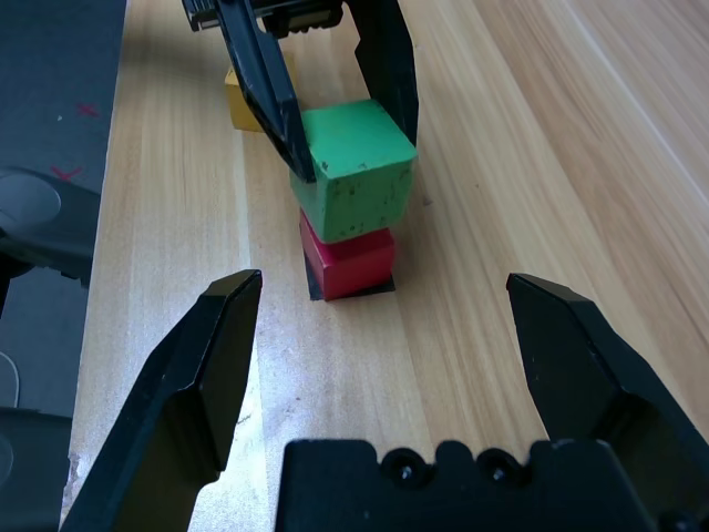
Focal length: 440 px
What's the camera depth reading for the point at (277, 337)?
23.9 cm
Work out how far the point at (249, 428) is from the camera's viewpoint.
21.4 cm
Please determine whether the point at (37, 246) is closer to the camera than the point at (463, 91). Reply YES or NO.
NO
